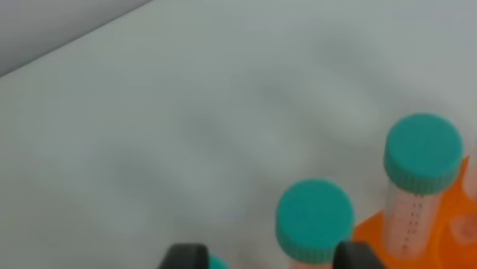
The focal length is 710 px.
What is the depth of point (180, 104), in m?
0.336
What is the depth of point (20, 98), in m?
0.345
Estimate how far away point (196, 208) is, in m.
0.303
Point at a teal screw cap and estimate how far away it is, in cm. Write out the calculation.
Location: (423, 158)
Edges: (423, 113), (423, 194)
Apparent span = 194 - 113 = 81 px
Actual span ~ 2.2 cm
Depth = focal length * actual span / apparent span = 710 * 2.2 / 81 = 19.3 cm
